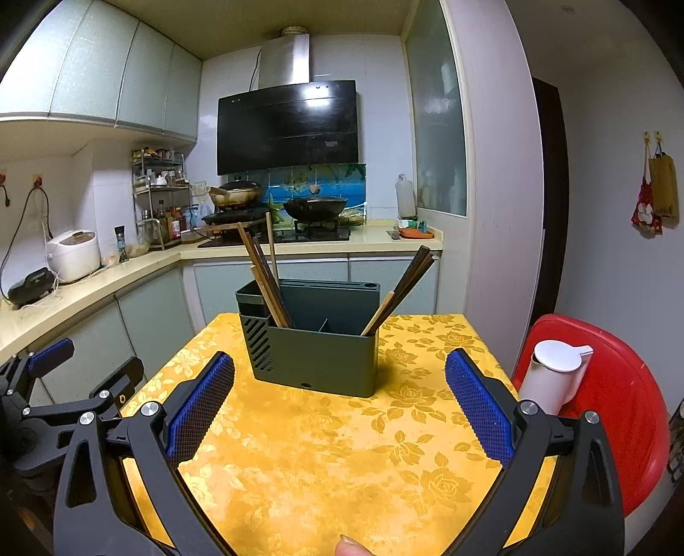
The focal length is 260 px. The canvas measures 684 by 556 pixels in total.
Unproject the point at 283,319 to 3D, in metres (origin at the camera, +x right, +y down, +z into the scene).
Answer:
(-0.083, 0.056, 0.377)

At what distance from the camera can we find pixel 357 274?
1088 mm

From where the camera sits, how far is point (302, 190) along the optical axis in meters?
1.527

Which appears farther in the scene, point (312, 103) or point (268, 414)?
point (312, 103)

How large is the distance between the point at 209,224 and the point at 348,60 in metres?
1.332

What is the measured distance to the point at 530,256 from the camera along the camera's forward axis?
29.61 inches

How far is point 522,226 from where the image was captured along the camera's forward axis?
723 mm

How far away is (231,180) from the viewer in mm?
1517

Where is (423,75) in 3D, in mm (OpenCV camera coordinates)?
(429, -1050, 992)

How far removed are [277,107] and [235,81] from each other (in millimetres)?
489

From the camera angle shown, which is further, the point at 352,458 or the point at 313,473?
the point at 352,458

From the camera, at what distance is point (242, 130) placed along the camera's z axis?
1.290 metres

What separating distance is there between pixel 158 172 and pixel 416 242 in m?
1.489

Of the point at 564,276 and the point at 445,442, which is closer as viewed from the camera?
the point at 445,442

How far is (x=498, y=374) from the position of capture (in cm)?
38.8

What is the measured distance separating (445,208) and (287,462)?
104.7 cm

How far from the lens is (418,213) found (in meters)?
1.410

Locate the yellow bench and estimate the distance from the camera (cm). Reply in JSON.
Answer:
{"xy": [342, 448], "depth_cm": 28.6}
